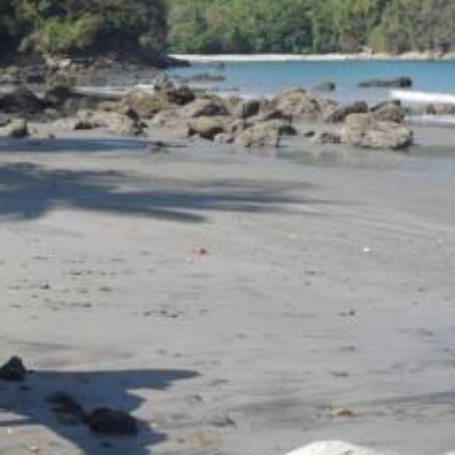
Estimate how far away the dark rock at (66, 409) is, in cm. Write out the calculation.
Edges: (46, 398), (85, 419)
True span ≈ 21.0 cm
Span in the image = √((85 − 46)² + (419 − 398)²) = 44 px
Focal length ≈ 1360 px
Depth = focal length × true span ÷ span in the image = 1360 × 21.0 ÷ 44 = 649.1 cm
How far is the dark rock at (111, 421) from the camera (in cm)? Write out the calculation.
Edges: (83, 419), (138, 423)
True span ≈ 25.0 cm
Span in the image = √((138 − 83)² + (423 − 419)²) = 55 px
Depth = focal length × true span ÷ span in the image = 1360 × 25.0 ÷ 55 = 618.2 cm
